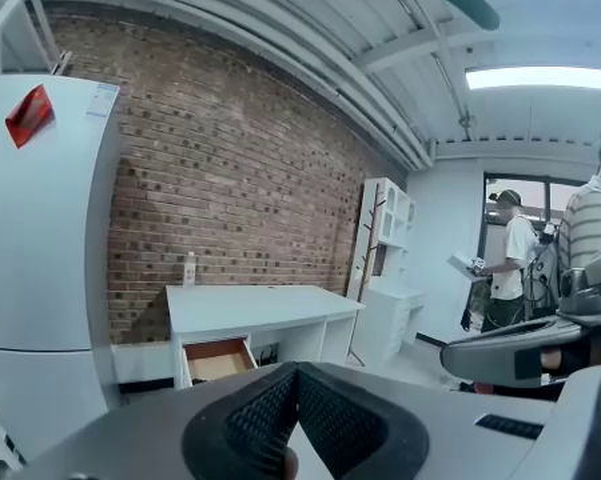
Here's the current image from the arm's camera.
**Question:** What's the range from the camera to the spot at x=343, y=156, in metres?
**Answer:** 2.002

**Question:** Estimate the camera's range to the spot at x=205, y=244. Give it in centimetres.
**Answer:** 119.2

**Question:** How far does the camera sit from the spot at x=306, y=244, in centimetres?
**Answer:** 175.9

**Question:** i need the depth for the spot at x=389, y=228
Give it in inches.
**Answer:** 82.7

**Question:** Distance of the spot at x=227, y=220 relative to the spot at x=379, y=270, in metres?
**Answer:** 1.954

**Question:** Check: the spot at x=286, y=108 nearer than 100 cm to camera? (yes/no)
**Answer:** No.

